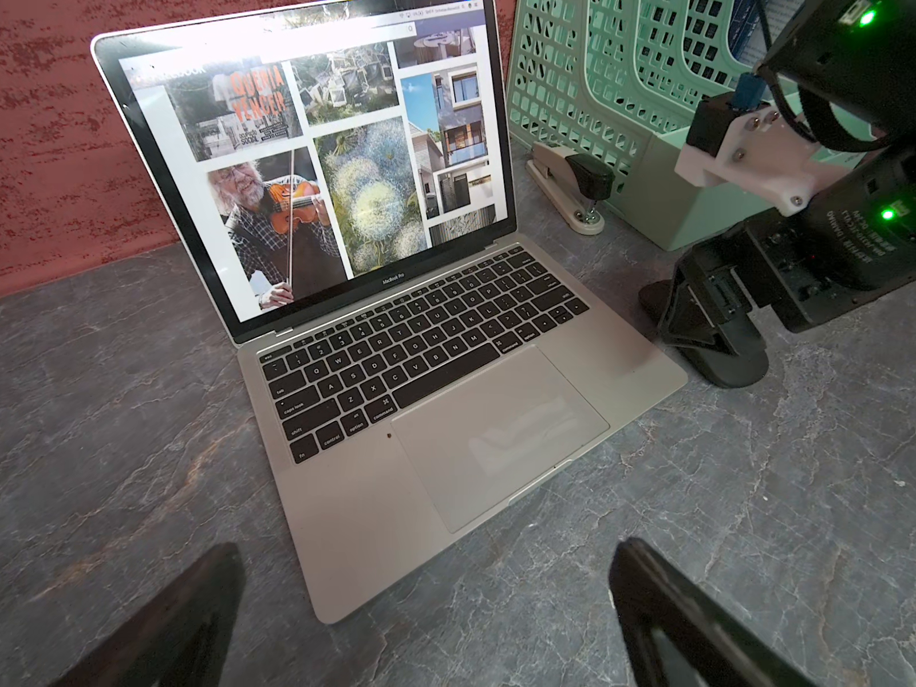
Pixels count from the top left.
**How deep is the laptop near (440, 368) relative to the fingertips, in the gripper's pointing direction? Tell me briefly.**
The approach-axis offset between the TCP and the laptop near (440, 368) is 20.8cm.

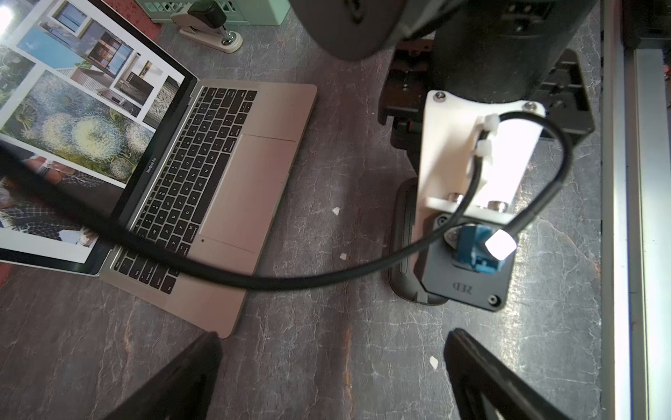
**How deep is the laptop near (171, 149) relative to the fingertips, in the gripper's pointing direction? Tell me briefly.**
The approach-axis offset between the TCP and the laptop near (171, 149) is 28.5cm.

